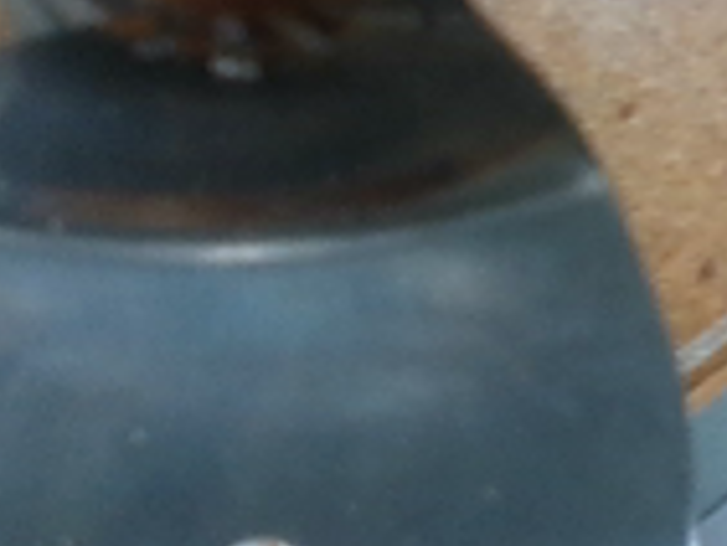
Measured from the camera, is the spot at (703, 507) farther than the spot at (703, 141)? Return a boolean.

False

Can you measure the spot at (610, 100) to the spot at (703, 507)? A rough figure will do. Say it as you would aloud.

Eight centimetres

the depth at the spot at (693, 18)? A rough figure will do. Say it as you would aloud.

Twenty-four centimetres

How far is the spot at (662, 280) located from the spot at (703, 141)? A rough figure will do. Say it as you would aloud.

Two centimetres

